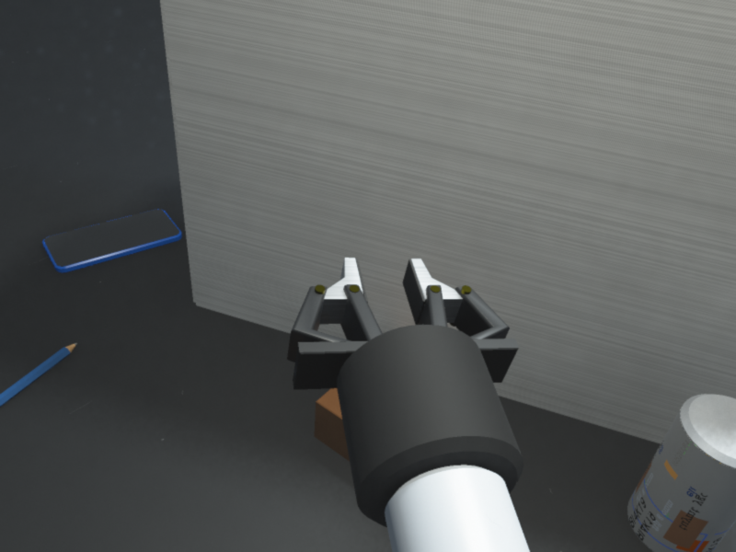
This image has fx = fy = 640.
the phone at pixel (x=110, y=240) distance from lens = 73.9 centimetres.
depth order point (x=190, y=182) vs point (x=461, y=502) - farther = Point (x=190, y=182).
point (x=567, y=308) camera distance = 52.8 centimetres.
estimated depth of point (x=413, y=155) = 49.5 centimetres.
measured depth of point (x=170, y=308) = 66.8 centimetres.
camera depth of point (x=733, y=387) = 51.9 centimetres.
